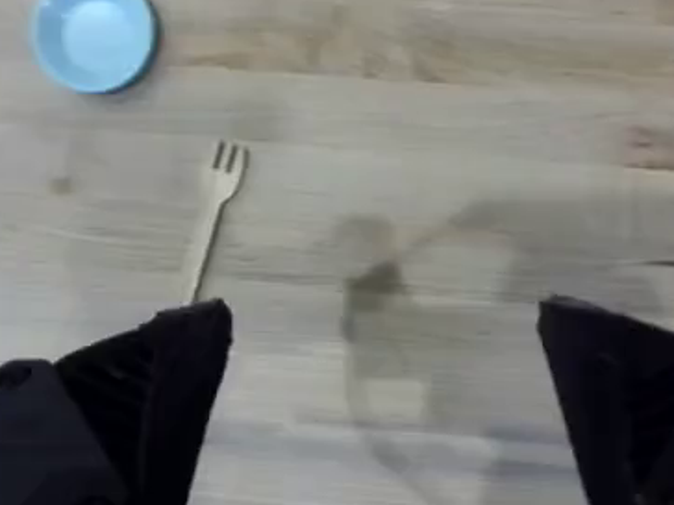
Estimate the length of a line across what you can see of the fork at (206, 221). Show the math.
Physical size: about 10.2 cm
Edges: (183, 292), (233, 143)
Size in the image = sqrt((233 - 183)^2 + (292 - 143)^2) = 157 px
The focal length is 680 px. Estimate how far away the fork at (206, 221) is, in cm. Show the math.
Depth = focal length * physical size / size in the image = 680 * 10.2 / 157 = 44.2 cm
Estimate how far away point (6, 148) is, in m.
0.448
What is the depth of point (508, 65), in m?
0.428
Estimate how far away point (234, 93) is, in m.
0.439
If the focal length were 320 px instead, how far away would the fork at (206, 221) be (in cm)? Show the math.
Depth = focal length * physical size / size in the image = 320 * 10.2 / 157 = 20.8 cm
